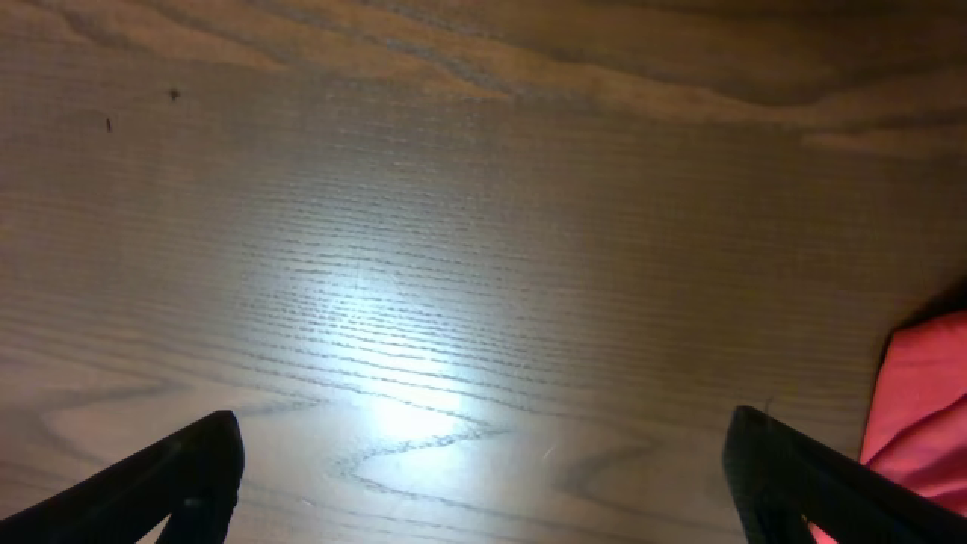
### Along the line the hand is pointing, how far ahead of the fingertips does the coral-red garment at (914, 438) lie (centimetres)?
13.8 centimetres from the fingertips.

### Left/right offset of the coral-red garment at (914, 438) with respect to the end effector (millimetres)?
242 millimetres right, roughly.

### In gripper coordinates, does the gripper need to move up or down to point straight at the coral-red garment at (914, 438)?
Go down.

